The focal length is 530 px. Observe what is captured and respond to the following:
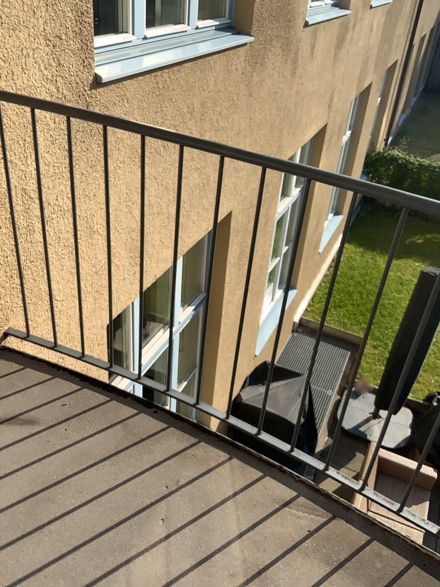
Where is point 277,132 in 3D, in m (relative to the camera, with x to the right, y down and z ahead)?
(0.53, -1.46, 4.86)

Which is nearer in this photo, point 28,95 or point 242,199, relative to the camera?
point 28,95

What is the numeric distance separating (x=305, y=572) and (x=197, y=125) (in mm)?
2625

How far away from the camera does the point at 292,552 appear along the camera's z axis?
1.57 metres

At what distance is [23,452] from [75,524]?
13.6 inches

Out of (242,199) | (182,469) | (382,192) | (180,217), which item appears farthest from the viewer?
(242,199)

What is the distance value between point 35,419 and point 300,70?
13.2ft

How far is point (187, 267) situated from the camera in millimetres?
4922

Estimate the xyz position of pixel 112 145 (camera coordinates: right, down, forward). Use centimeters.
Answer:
(-54, -75, 271)

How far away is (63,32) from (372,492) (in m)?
1.96

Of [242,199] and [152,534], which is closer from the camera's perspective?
[152,534]

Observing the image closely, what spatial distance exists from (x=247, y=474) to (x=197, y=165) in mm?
2354

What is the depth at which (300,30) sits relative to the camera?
176 inches

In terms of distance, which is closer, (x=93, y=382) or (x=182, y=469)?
(x=182, y=469)

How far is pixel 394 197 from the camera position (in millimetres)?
1272

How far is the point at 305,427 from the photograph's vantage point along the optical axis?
176 centimetres

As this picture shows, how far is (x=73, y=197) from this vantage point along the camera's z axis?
5.92ft

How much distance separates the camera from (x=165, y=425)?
193 centimetres

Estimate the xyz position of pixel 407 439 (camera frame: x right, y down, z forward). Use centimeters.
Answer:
(55, 43, 156)

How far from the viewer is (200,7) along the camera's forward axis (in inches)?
133

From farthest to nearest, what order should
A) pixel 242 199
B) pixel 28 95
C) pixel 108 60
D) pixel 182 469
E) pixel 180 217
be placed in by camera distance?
pixel 242 199, pixel 180 217, pixel 108 60, pixel 28 95, pixel 182 469

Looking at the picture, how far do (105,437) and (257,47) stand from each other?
319 centimetres

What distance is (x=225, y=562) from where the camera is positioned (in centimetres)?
153
